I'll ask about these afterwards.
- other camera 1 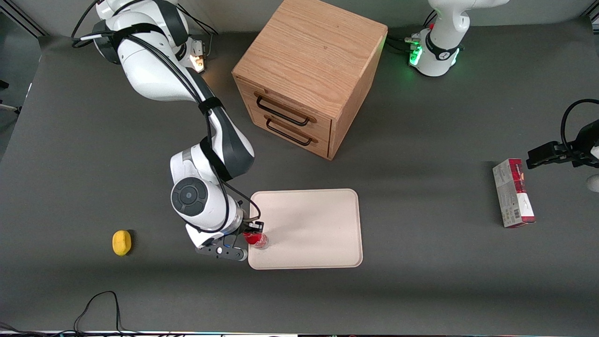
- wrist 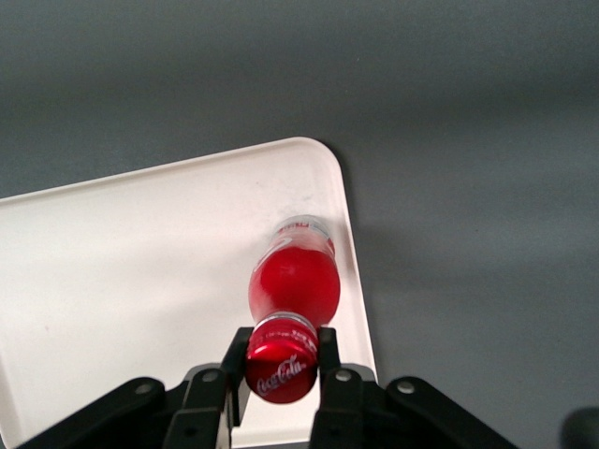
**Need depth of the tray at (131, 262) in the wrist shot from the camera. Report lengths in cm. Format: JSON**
{"estimate_cm": 32.4}

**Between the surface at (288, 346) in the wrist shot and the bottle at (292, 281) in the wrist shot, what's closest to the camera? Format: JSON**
{"estimate": "surface at (288, 346) in the wrist shot"}

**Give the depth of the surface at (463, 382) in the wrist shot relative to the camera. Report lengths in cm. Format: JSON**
{"estimate_cm": 31.3}

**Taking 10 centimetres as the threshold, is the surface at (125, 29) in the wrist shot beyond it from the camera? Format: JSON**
{"estimate": true}

